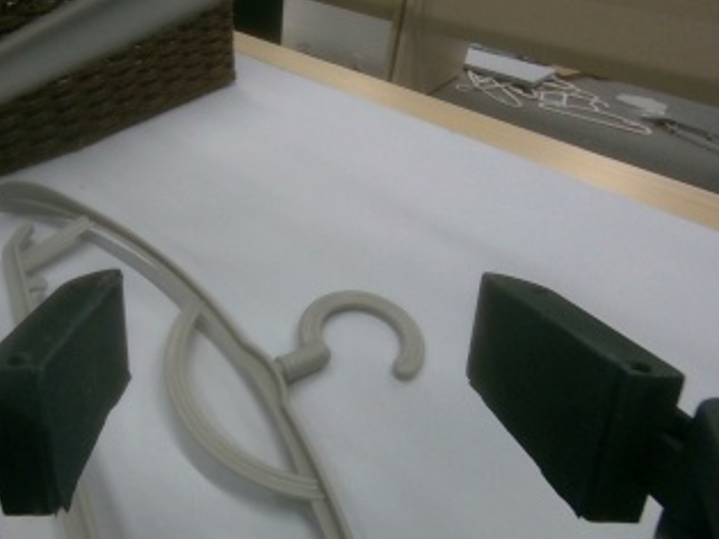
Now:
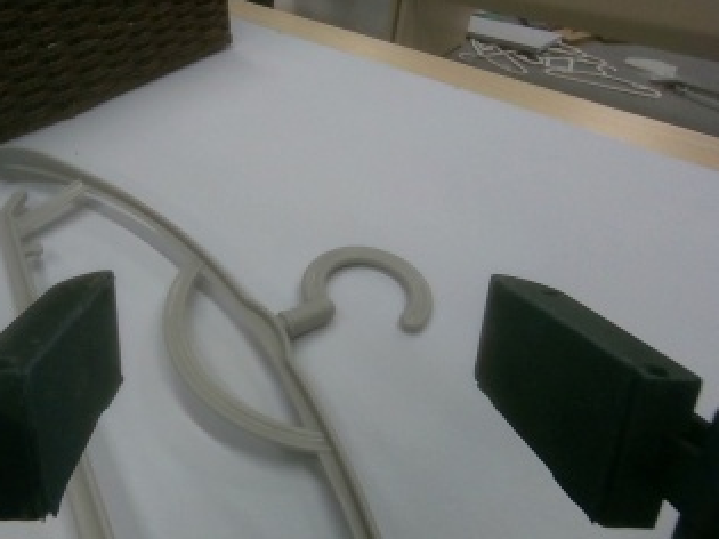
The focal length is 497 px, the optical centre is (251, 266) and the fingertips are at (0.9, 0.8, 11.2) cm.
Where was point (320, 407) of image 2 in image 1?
[314, 454]
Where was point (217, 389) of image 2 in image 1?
[215, 433]
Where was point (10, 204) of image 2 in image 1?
[16, 237]
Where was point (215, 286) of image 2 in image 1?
[215, 328]
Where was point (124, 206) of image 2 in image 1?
[127, 243]
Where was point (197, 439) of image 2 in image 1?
[194, 483]
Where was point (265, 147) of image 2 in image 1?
[266, 187]
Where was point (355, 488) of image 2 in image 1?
[347, 538]
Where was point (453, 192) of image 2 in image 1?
[446, 239]
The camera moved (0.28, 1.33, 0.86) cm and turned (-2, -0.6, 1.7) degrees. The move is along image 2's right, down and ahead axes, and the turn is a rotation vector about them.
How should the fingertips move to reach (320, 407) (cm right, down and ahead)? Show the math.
In image 1: (314, 454)
Lens distortion: small
Without the rotation = (314, 454) rotated by (2, 0.6, -1.7) degrees = (324, 433)
Parallax in y = 433 - 407 = 26 px
Pixels from centre = 433 - 266 = 167 px
Depth = (focal length * move down - pixels from centre * move ahead) / parallax = (497 * 1.33 - 167 * 0.86) / 26 = (661.01 - 143.62) / 26 = 517.39 / 26 = 19.9 cm
Right of the camera = (x - centre x) * depth / focal length = (320 - 251) * 19.9 / 497 = 2.8 cm
Down from the camera = (y - centre y) * depth / focal length = (407 - 266) * 19.9 / 497 = 5.6 cm
From the fingertips = (right, down, depth) - fingertips = (2.8, 5.6, 19.9) - (0.9, 0.8, 11.2) = (1.9, 4.8, 8.7) cm
If I closed now, would that point be between the fingertips? no
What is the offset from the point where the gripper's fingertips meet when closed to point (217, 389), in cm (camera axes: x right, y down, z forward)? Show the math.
In image 1: (215, 433)
Lens distortion: small
Without the rotation = (215, 433) rotated by (2, 0.6, -1.7) degrees = (225, 415)
Parallax in y = 415 - 389 = 26 px
Pixels from centre = 415 - 266 = 149 px
Depth = (focal length * move down - pixels from centre * move ahead) / parallax = (497 * 1.33 - 149 * 0.86) / 26 = (661.01 - 128.14) / 26 = 532.87 / 26 = 20.5 cm
Right of the camera = (x - centre x) * depth / focal length = (217 - 251) * 20.5 / 497 = -1.4 cm
Down from the camera = (y - centre y) * depth / focal length = (389 - 266) * 20.5 / 497 = 5.1 cm
From the fingertips = (right, down, depth) - fingertips = (-1.4, 5.1, 20.5) - (0.9, 0.8, 11.2) = (-2.3, 4.3, 9.3) cm
If I closed now, would that point be between the fingertips? no
